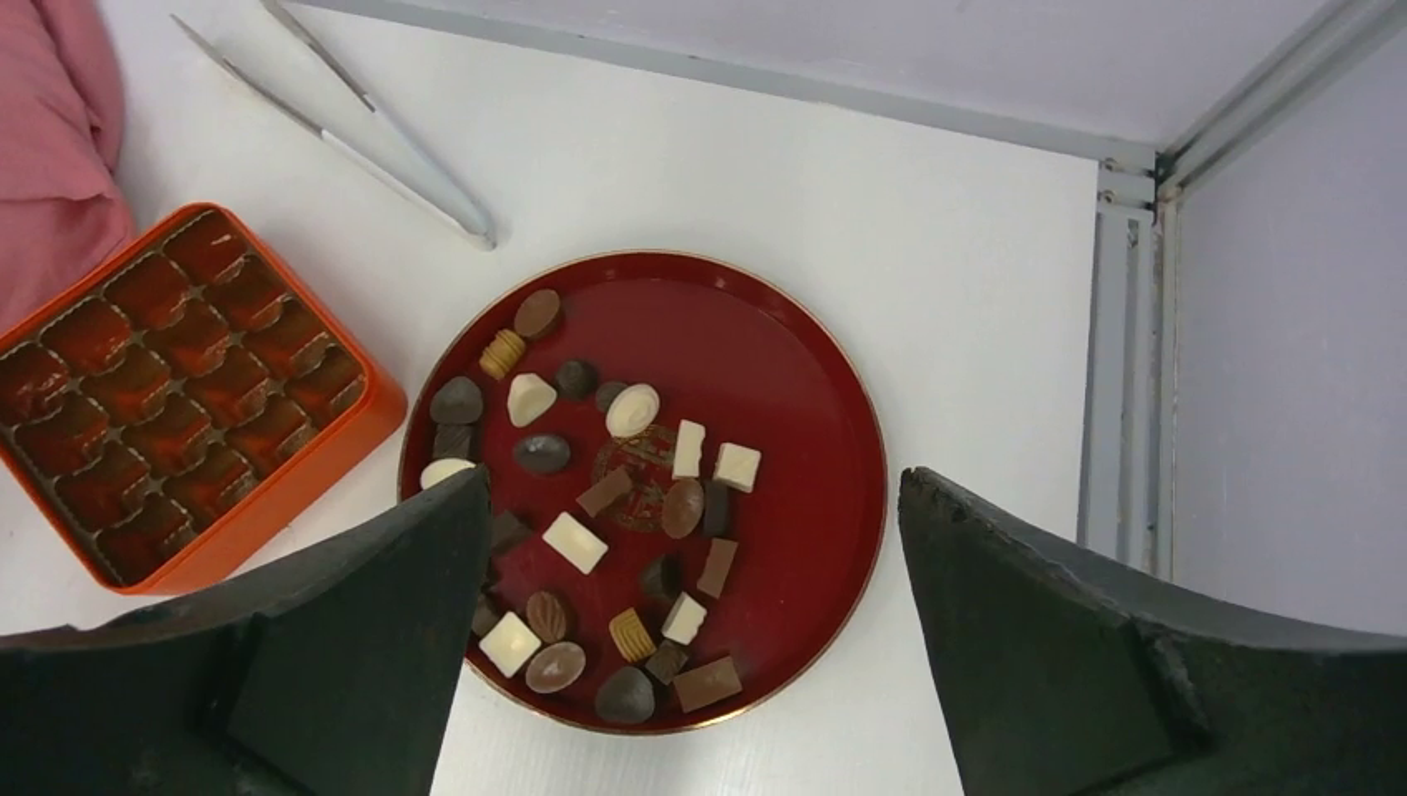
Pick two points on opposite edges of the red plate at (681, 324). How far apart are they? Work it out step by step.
Real size ≈ 30.1 cm
Edges: (560, 267), (742, 711)
Size in the image = √((742 - 560)² + (711 - 267)²) = 480 px
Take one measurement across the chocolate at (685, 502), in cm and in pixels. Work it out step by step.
Real size ≈ 3.8 cm
Edges: (667, 535), (697, 481)
Size in the image = √((697 - 667)² + (535 - 481)²) = 62 px
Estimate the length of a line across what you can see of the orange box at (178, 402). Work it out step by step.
Real size ≈ 19.8 cm
Edges: (76, 284), (284, 525)
Size in the image = √((284 - 76)² + (525 - 284)²) = 318 px
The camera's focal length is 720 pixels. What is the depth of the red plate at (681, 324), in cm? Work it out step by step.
Distance = focal length × real size / size in the image = 720 × 30.1 / 480 = 45.1 cm
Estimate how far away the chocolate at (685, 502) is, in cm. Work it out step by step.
Distance = focal length × real size / size in the image = 720 × 3.8 / 62 = 44.1 cm
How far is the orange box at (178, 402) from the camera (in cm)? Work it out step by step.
Distance = focal length × real size / size in the image = 720 × 19.8 / 318 = 44.8 cm
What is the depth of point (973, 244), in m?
0.52
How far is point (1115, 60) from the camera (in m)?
0.50
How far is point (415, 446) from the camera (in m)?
0.45
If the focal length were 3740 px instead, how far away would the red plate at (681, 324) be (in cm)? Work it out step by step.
Distance = focal length × real size / size in the image = 3740 × 30.1 / 480 = 234.5 cm
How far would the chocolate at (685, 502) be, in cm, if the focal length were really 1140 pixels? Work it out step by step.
Distance = focal length × real size / size in the image = 1140 × 3.8 / 62 = 69.9 cm
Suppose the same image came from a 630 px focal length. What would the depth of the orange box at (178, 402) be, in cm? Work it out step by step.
Distance = focal length × real size / size in the image = 630 × 19.8 / 318 = 39.2 cm
